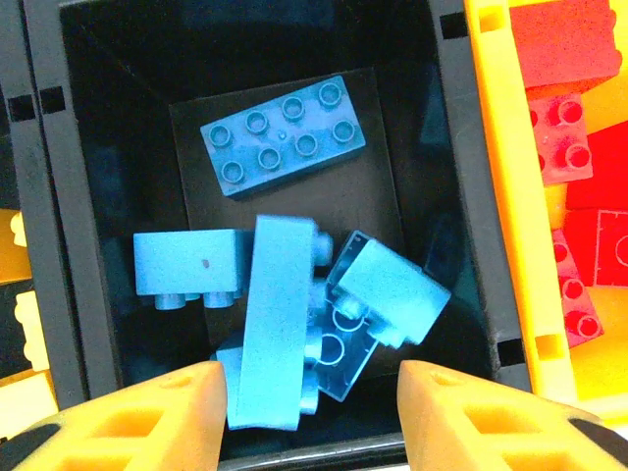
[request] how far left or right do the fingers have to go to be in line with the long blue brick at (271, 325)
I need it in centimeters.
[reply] Left by 1.3 centimeters.
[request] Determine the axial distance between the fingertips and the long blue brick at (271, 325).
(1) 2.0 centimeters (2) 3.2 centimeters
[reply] (2) 3.2 centimeters
